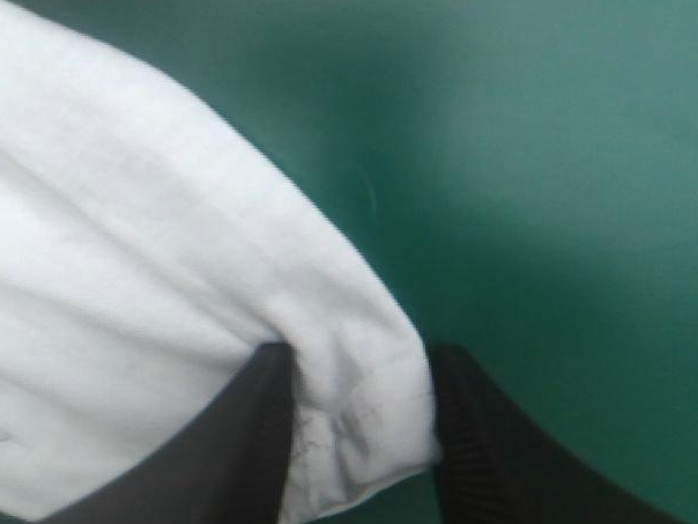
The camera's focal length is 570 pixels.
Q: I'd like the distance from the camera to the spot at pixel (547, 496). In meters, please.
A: 0.070 metres
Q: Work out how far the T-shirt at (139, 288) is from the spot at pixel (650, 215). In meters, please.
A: 0.091 metres
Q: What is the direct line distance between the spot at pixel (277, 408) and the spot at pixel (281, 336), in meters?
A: 0.013 metres
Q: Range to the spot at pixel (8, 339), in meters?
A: 0.108 metres
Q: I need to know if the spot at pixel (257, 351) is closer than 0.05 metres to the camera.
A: nope
